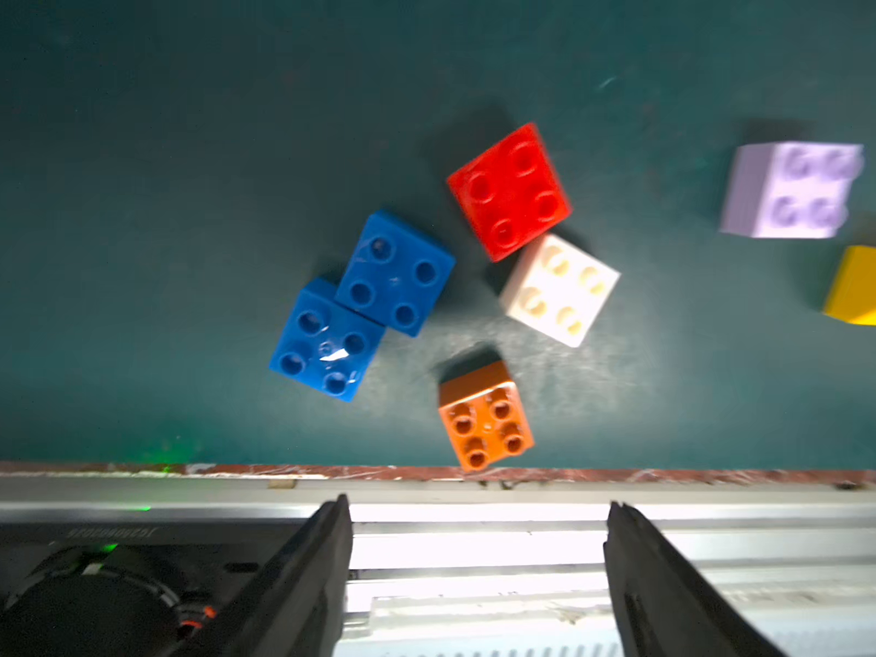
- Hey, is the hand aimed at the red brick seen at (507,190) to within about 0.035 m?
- no
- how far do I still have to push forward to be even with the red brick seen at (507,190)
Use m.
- 0.065 m
